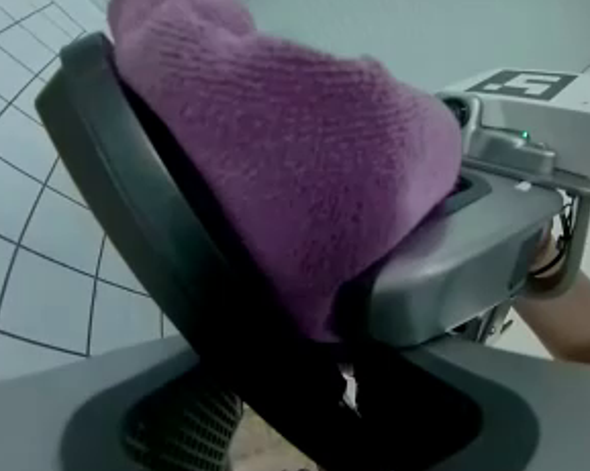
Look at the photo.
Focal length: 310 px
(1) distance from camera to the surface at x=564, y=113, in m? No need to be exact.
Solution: It's roughly 0.09 m from the lens.
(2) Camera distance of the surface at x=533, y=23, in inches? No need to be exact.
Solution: 28 in from the camera.
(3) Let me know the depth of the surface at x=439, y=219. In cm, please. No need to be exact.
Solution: It's 8 cm away.
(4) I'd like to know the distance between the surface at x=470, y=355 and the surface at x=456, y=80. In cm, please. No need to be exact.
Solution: About 107 cm, straight-line.
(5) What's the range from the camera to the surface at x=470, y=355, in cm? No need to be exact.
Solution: 8 cm from the camera.
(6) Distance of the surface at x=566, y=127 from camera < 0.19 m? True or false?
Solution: True.
